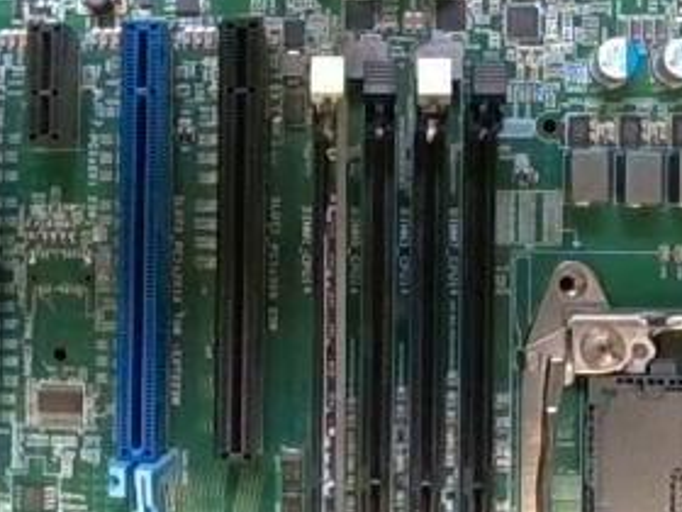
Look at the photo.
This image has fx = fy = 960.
The actual distance between point (527,147) and point (71,242) is close to 4 inches.
From where the picture was taken, point (71,242) is about 8 inches away.
Looking through the camera, point (198,135) is about 8 inches away.
Looking through the camera, point (174,230) is about 8 inches away.
Looking through the camera, point (239,49) is about 8 inches away.
The estimated depth of point (527,147) from the camera is 8 inches.
The estimated distance from point (551,305) to point (220,313) is 3 inches.
